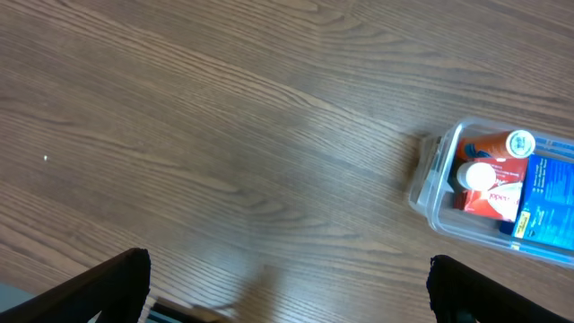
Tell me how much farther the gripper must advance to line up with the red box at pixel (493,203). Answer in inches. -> about 9.8 inches
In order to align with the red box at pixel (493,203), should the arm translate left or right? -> right
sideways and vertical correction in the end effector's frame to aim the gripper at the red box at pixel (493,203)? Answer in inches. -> right by 10.7 inches, down by 5.7 inches
